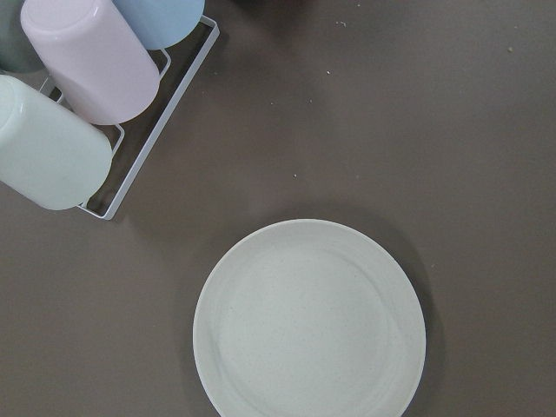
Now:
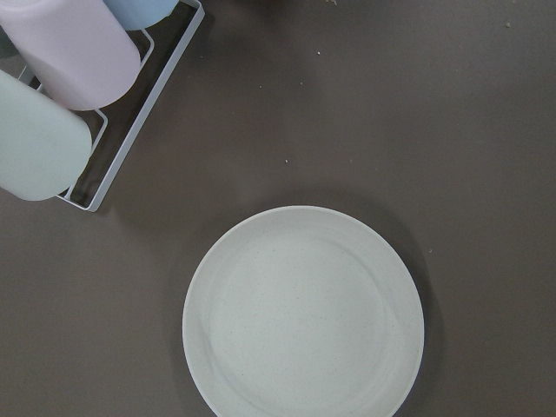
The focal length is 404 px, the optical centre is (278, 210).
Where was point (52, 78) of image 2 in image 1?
[78, 95]
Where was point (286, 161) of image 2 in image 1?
[295, 175]
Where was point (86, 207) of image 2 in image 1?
[102, 215]
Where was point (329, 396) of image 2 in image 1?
[333, 404]
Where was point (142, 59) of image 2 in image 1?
[160, 76]
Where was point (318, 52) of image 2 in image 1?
[327, 71]
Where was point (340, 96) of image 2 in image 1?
[348, 114]
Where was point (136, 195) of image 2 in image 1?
[150, 204]
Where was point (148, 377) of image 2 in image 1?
[157, 381]
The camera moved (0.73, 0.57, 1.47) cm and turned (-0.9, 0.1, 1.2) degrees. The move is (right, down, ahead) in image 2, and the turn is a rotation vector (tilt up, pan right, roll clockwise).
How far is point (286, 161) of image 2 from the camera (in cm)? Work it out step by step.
Match in image 1: (295, 175)
Lens distortion: small
Without the rotation = (295, 175) rotated by (0.9, -0.1, -1.2) degrees = (294, 168)
Parallax in x = 294 − 286 = 8 px, too small to triangulate
Estimated depth ≈ 38.4 cm
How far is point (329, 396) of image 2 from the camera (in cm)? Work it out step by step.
Match in image 1: (333, 404)
Lens distortion: small
Without the rotation = (333, 404) rotated by (0.9, -0.1, -1.2) degrees = (336, 395)
Parallax in x = 336 − 329 = 7 px, too small to triangulate
Estimated depth ≈ 34.8 cm
